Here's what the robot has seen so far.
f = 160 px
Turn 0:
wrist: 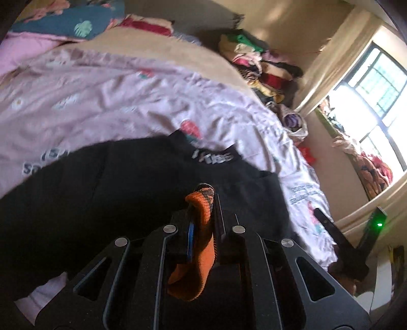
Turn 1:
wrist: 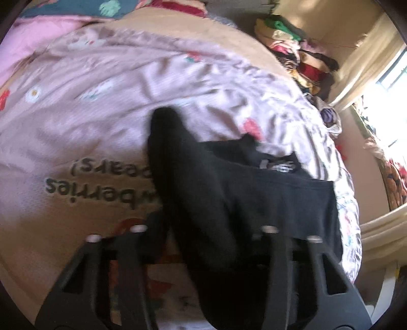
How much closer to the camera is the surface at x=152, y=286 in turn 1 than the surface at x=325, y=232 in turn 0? 256 mm
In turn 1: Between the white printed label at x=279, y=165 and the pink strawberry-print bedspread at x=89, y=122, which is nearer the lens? The pink strawberry-print bedspread
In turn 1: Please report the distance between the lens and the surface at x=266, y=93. ~414 mm
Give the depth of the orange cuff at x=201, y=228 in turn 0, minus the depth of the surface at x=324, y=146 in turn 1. -354 mm
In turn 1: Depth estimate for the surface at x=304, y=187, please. ~254 mm
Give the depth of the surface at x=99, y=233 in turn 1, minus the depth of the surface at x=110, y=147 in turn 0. -75 mm
